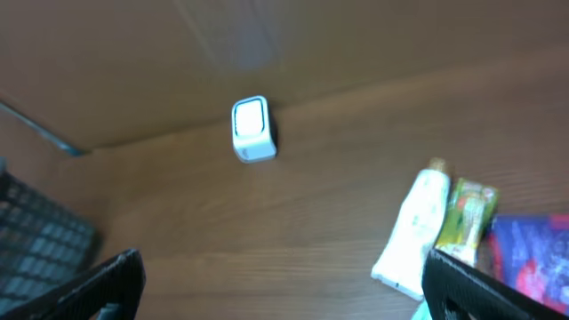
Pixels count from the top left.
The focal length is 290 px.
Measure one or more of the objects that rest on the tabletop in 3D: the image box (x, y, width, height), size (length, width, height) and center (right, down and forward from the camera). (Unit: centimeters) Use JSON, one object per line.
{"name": "white plastic box", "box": [232, 95, 45, 68], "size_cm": [11.1, 9.7, 8.9], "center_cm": [-6.4, -6.7, 67.1]}

